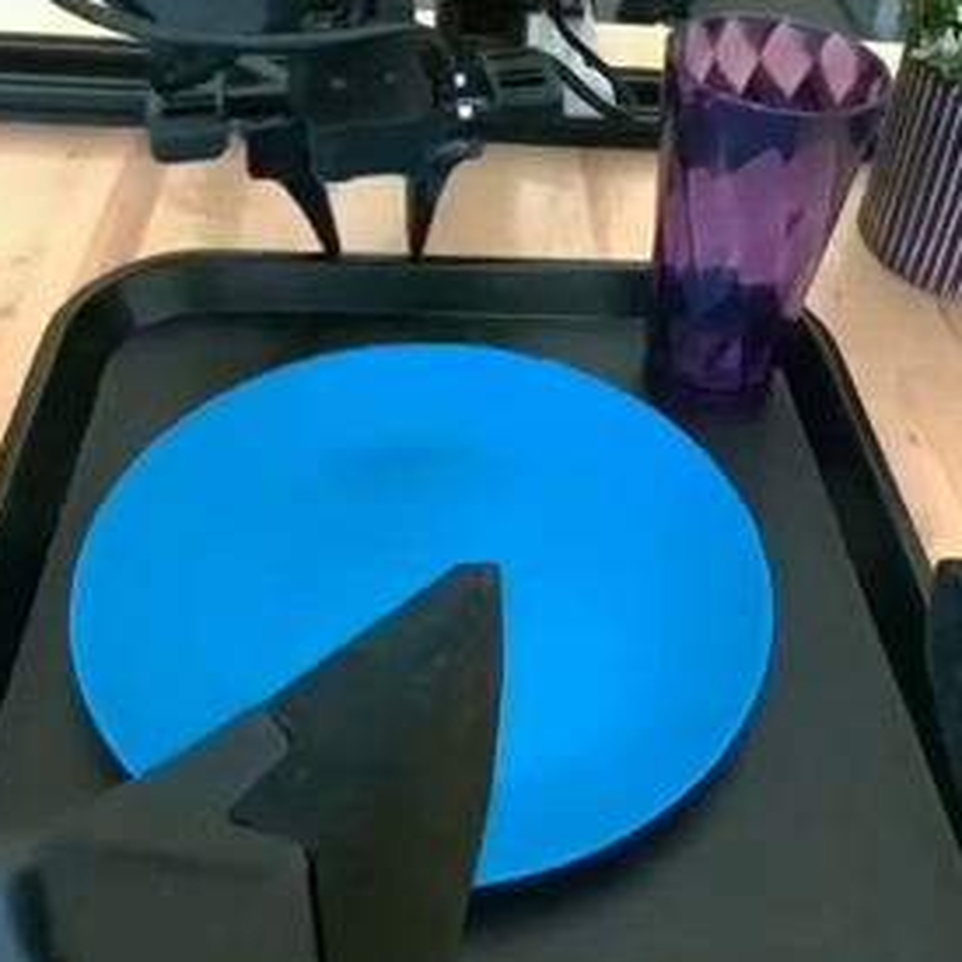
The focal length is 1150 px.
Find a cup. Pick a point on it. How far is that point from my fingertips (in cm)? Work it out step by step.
Where the fingertips would meet: pixel (712, 621), depth ≈ 10.9 cm
Cup: pixel (764, 197), depth ≈ 43.8 cm
Forward = object depth - fingertip depth = 43.8 - 10.9 = 32.9 cm
Right of the fingertips ≈ 5.2 cm
Down from the fingertips ≈ -10.6 cm
Distance = √(forward² + right² + down²) = √(32.9² + 5.2² + (-10.6)²) = 35.0 cm
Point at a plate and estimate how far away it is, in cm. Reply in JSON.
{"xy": [397, 494], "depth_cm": 44.2}
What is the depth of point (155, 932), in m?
0.042
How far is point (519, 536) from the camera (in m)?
0.438
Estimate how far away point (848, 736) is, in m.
0.395
